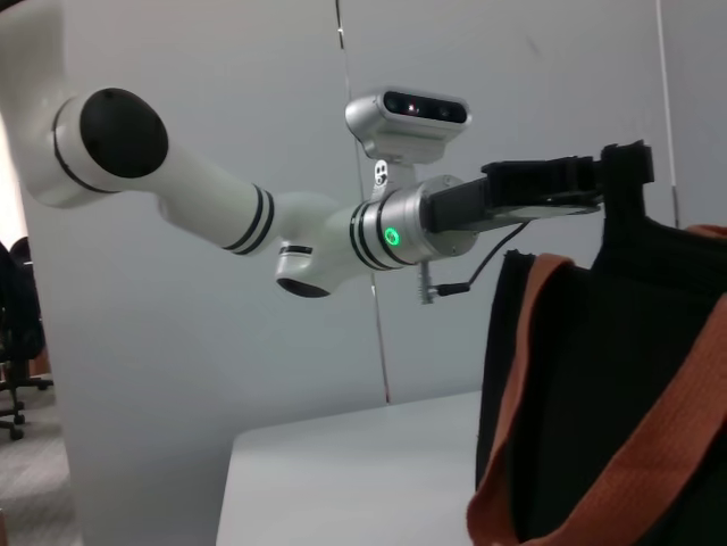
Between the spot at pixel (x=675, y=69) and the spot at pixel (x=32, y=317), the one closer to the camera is the spot at pixel (x=675, y=69).
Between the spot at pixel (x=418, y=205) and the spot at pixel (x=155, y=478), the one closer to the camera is the spot at pixel (x=418, y=205).
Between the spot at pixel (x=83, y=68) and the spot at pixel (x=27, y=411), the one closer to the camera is the spot at pixel (x=83, y=68).
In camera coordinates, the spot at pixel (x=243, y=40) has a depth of 81.3 centimeters.
